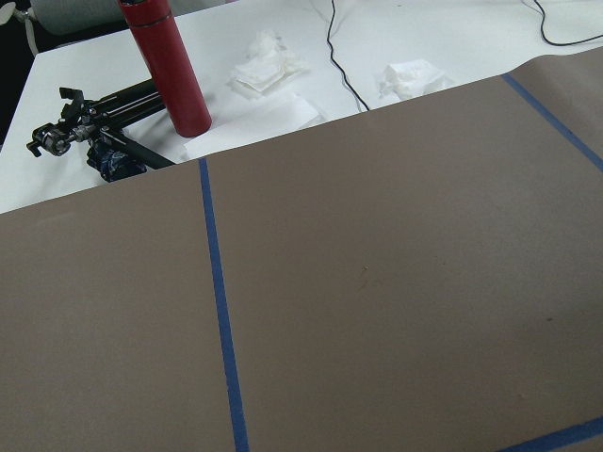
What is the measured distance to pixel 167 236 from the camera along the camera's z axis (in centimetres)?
47.2

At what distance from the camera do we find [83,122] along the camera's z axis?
67.0 centimetres

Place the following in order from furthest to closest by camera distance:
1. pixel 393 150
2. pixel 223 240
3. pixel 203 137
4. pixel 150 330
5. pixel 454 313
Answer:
pixel 203 137, pixel 393 150, pixel 223 240, pixel 150 330, pixel 454 313

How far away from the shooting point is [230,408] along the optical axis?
1.135 feet

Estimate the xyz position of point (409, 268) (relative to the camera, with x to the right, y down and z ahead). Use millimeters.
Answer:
(98, 37, 401)

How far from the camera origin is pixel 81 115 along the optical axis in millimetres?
675

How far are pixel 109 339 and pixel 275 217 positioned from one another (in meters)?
0.197

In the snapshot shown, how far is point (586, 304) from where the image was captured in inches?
13.97

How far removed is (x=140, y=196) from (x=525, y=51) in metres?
0.687

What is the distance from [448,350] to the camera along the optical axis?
34.8cm

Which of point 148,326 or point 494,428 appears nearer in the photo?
point 494,428

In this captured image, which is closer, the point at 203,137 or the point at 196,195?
the point at 196,195

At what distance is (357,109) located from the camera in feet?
2.413

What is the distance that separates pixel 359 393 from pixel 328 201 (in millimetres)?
205

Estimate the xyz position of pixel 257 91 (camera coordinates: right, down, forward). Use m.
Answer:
(-0.081, -0.250, 0.803)

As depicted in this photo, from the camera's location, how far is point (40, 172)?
74.2 centimetres

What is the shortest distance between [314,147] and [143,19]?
0.981ft

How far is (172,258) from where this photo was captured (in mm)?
452

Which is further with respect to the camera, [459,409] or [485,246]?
[485,246]

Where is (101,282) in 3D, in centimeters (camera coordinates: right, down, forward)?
(-20.4, 5.6, 44.6)

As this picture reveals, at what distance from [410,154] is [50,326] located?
0.413 m

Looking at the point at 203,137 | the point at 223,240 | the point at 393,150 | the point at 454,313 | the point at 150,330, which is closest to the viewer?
the point at 454,313

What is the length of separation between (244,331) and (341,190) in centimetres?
18.5
